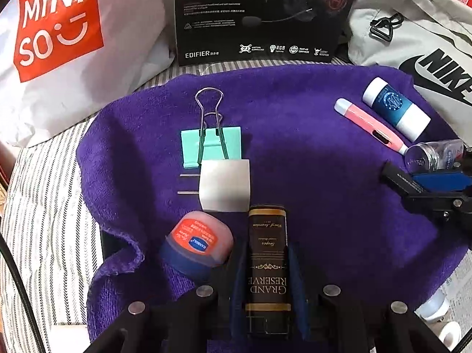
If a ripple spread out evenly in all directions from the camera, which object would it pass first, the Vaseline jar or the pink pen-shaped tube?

the Vaseline jar

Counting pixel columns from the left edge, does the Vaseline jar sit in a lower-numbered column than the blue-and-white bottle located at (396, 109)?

yes

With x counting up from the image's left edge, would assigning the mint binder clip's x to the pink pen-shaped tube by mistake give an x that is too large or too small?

too small

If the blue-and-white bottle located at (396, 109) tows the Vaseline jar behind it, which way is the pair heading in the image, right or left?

right

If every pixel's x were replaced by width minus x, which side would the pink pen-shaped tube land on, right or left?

left

